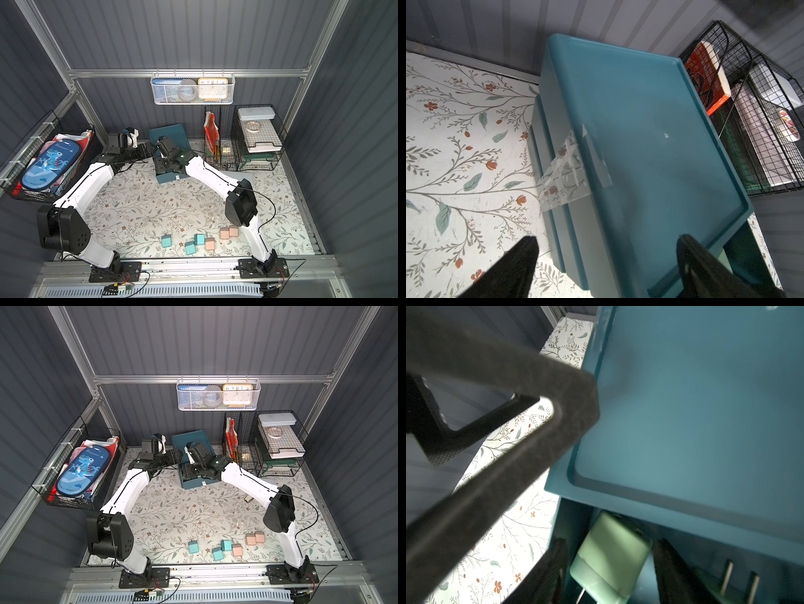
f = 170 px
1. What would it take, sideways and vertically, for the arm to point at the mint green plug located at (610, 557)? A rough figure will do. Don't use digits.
Left two millimetres, down twelve millimetres
